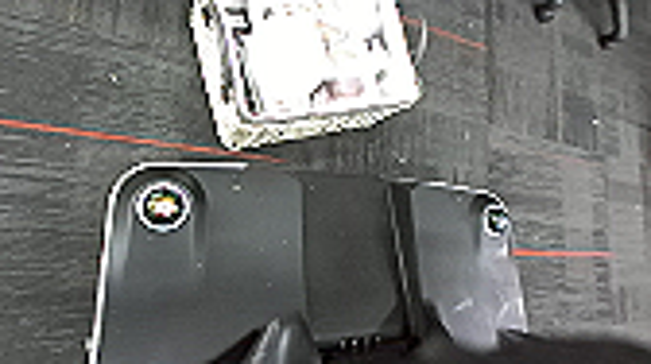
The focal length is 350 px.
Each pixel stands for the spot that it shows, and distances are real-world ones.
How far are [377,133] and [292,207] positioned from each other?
47.9cm

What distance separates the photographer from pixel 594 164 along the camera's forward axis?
4.280 ft

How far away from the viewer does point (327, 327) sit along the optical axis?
489 millimetres

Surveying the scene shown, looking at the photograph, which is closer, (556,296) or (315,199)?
(315,199)

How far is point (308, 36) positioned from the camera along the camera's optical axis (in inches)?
25.30

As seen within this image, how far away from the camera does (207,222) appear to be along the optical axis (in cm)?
42.1

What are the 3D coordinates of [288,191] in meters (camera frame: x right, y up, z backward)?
(-0.044, 0.000, -0.477)

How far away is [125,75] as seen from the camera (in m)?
0.64

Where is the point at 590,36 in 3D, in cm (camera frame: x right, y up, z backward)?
(107.8, 62.0, -137.5)

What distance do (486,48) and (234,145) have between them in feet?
2.90

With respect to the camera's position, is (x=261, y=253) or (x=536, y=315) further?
(x=536, y=315)

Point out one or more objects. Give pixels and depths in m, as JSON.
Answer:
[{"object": "basket", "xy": [304, 67], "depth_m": 0.629}, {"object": "floor", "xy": [79, 87], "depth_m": 0.606}]

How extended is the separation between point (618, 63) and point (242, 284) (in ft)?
5.96

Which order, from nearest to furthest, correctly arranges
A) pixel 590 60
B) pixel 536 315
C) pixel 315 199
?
pixel 315 199, pixel 536 315, pixel 590 60

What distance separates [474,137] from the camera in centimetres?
103.5

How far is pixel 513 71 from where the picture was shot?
3.747 ft

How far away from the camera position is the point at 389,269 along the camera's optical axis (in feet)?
1.82

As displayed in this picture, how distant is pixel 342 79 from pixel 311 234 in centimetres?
37.8
